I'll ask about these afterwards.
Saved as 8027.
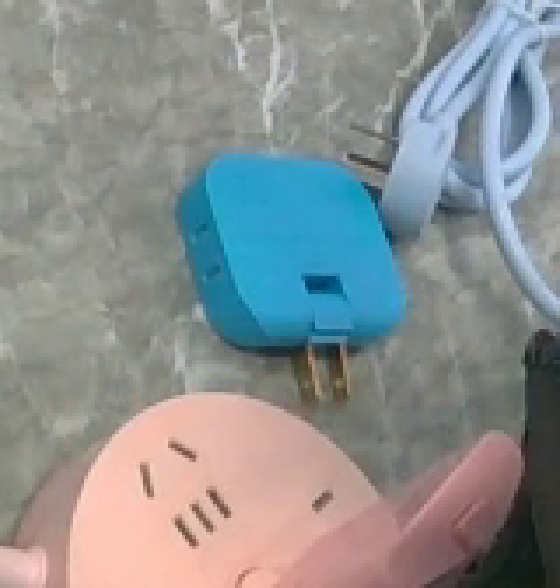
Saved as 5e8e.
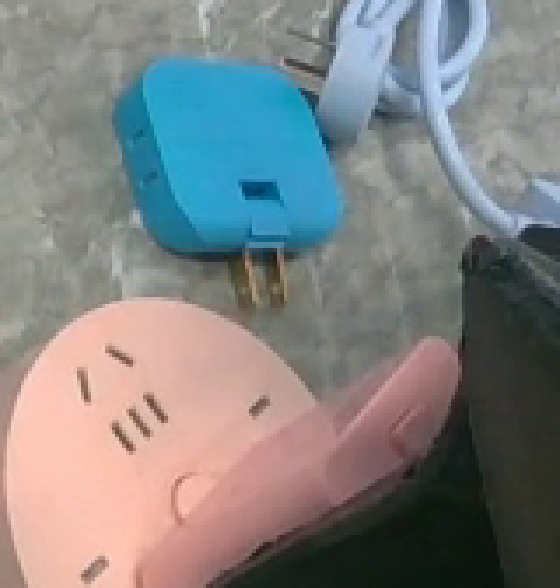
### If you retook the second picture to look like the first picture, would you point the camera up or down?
up

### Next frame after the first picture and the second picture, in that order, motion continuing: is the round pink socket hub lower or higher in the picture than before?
higher

